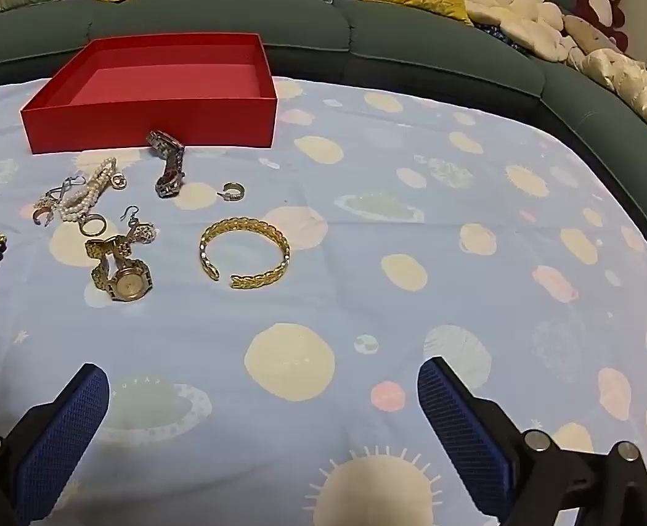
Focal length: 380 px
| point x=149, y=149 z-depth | 0.304 meters. |
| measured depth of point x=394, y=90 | 0.993 meters. |
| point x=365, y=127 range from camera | 0.397 meters. |
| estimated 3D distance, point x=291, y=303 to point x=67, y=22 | 1.077 meters. |
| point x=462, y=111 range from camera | 0.500 meters. |
